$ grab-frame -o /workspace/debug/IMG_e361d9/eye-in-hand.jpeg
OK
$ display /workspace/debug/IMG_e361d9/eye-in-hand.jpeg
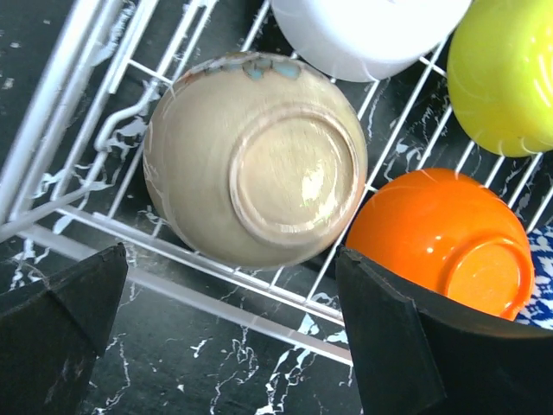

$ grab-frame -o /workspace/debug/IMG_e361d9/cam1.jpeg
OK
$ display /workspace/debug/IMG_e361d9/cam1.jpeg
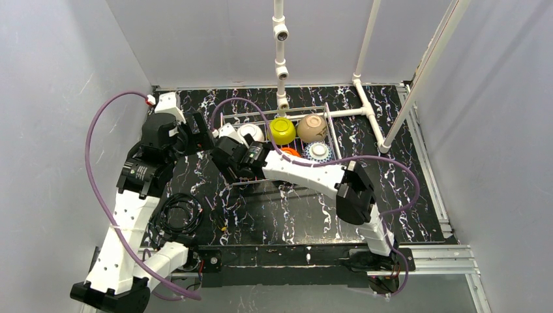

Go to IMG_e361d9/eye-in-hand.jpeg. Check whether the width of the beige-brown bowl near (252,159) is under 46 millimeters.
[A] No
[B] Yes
[A] No

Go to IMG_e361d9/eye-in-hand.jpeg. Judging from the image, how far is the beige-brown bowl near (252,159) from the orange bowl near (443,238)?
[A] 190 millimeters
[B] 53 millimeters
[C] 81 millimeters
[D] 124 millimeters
[D] 124 millimeters

